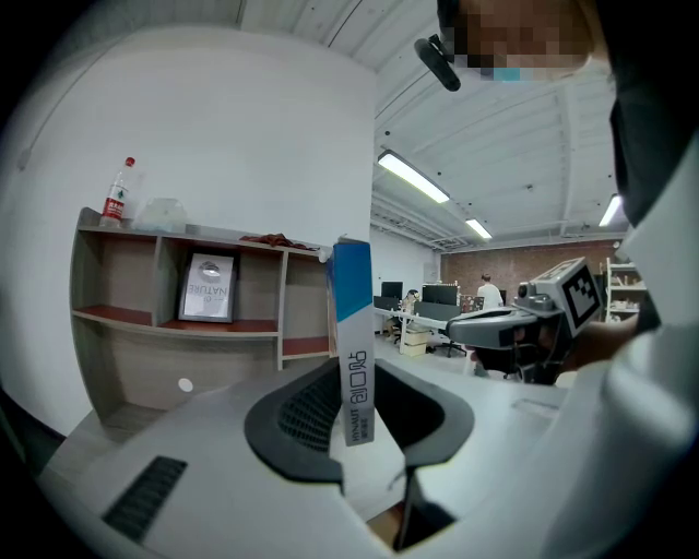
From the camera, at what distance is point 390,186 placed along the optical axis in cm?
252.1

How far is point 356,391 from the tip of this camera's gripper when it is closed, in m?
0.025

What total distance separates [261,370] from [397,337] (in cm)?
354.8

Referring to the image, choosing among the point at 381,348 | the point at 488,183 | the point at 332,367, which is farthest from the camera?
the point at 381,348

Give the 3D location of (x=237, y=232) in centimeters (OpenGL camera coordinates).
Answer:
(-35.6, 14.9, -44.9)

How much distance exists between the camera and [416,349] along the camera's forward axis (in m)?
2.832

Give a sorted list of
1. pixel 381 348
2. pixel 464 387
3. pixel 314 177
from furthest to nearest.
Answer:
pixel 381 348, pixel 464 387, pixel 314 177

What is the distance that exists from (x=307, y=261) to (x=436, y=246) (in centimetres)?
497.5

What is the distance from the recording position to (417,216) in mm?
3309

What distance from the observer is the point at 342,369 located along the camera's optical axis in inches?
3.60

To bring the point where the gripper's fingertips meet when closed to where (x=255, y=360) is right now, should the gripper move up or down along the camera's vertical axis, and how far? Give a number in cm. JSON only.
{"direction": "down", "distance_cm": 21.4}

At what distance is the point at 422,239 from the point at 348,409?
192.37 inches

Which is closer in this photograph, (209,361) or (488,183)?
(209,361)

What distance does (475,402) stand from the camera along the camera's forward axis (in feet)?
4.443

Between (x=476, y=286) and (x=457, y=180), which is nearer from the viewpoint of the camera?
(x=457, y=180)

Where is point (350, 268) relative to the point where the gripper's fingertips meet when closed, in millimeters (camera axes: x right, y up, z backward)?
(-9, 60, 15)

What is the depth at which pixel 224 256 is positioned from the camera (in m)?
0.420

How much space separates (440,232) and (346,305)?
179.83 inches

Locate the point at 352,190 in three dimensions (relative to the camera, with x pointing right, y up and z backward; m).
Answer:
(0.004, 0.389, -0.669)

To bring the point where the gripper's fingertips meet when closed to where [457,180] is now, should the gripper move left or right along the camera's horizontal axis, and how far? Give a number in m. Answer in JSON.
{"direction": "right", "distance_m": 1.656}

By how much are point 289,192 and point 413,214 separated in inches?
129.66

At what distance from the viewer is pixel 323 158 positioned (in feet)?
1.962

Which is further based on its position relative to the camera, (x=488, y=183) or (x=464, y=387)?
(x=488, y=183)

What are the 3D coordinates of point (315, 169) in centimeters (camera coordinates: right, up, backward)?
(-14.4, 43.8, -58.0)

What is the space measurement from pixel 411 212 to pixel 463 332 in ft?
11.484

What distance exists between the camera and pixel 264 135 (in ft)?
1.544

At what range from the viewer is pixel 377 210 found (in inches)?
136.40
